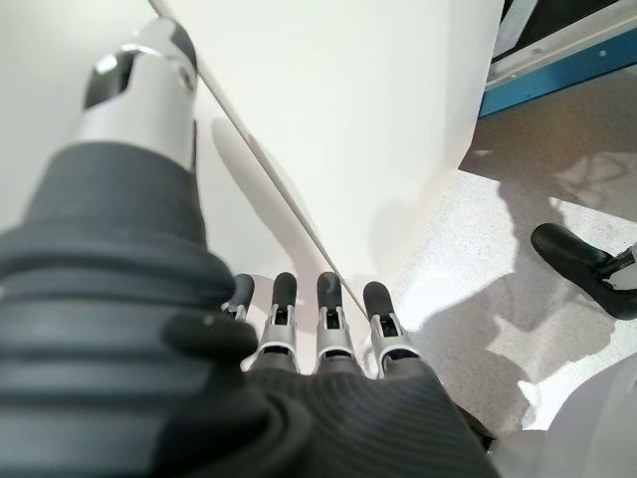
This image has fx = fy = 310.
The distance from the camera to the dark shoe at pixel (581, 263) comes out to 51.5 centimeters.
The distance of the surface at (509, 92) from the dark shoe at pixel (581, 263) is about 30.3 centimeters.
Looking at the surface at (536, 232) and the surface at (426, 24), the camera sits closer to the surface at (426, 24).
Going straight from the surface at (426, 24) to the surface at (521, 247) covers 49.1 centimeters.
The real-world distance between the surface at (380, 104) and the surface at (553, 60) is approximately 38.9 centimeters.
